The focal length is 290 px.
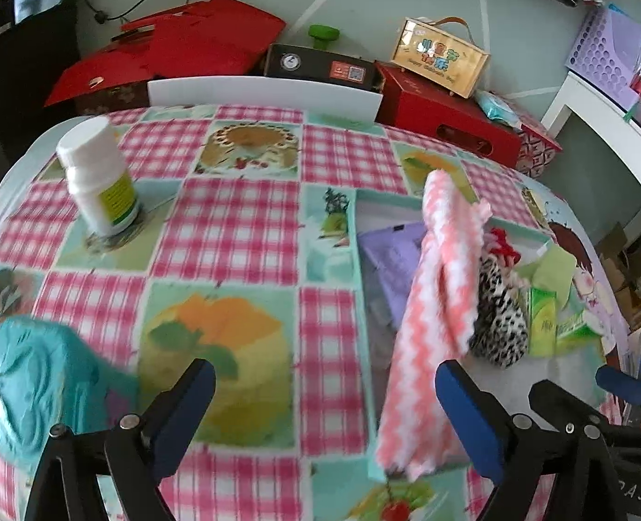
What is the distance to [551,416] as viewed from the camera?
3.33 inches

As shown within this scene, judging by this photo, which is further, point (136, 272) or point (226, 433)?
point (136, 272)

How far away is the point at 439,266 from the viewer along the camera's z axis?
0.163 meters

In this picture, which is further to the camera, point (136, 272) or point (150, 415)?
point (136, 272)

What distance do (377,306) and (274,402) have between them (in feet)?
0.320

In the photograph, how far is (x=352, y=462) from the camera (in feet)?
0.472

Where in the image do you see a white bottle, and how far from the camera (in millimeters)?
[98,183], 163 millimeters

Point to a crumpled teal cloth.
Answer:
(42, 382)

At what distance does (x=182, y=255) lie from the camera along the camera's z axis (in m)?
0.209

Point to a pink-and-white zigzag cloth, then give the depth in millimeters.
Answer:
(436, 299), 148 millimeters

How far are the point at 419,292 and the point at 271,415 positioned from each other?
4.59 inches

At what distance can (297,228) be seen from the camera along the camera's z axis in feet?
0.799

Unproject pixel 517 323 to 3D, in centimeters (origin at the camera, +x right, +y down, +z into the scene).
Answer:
(13.9, 4.1, 16.2)

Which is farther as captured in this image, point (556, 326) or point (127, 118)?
point (127, 118)

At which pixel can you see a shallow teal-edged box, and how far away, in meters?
(356, 253), 0.199 meters

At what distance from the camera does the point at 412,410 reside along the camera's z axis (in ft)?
0.398

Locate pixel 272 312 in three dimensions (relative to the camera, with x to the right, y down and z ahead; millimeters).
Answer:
(-34, 36, 194)

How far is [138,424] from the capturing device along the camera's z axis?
0.062 m

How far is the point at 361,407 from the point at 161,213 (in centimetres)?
23.2

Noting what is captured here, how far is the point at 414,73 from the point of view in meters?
0.543

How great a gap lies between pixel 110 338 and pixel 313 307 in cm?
15.5
